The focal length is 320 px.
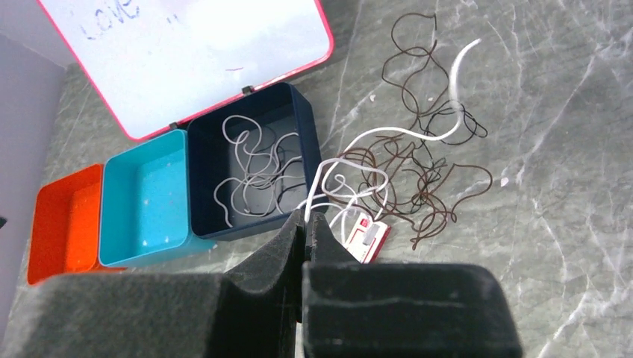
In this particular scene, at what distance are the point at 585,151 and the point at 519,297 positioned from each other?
0.165 m

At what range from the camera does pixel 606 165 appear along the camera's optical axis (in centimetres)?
32.2

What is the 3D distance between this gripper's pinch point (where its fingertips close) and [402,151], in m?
0.284

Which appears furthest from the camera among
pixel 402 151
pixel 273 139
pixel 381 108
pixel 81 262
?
pixel 81 262

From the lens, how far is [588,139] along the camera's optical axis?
0.333 meters

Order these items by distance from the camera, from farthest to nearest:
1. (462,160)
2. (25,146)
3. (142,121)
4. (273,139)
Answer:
(25,146)
(142,121)
(273,139)
(462,160)

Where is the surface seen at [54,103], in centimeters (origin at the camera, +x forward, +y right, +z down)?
(78.0, -65.2, -18.1)

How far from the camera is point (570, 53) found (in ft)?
1.178

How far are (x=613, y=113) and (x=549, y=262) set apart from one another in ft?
0.551

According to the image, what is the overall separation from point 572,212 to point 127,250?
62.2 cm

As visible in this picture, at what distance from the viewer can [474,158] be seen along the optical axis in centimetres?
37.2

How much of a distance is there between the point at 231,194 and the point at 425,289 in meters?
0.481

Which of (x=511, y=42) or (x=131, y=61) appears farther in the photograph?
(x=131, y=61)

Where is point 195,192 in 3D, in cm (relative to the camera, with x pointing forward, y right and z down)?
(46.1, -18.2, 2.2)

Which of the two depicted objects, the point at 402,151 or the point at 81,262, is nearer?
the point at 402,151

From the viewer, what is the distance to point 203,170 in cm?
48.9

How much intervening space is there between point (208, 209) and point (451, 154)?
1.120 ft

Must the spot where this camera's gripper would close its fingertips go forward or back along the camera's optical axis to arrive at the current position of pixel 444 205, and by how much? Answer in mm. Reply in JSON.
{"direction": "forward", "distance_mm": 223}

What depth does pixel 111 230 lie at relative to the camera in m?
0.523

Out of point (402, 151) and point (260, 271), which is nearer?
point (260, 271)

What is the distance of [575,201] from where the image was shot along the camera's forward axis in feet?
1.064

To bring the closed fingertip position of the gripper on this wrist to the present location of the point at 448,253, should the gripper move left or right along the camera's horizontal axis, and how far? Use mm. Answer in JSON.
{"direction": "right", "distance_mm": 146}

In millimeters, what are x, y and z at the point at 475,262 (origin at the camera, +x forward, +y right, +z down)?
(347, 165, 92)

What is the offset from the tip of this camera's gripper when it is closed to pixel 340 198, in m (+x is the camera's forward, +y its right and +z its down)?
(0.276, 0.029, 0.009)

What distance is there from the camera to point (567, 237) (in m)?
0.320

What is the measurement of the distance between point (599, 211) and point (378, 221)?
0.719 ft

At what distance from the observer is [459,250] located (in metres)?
0.356
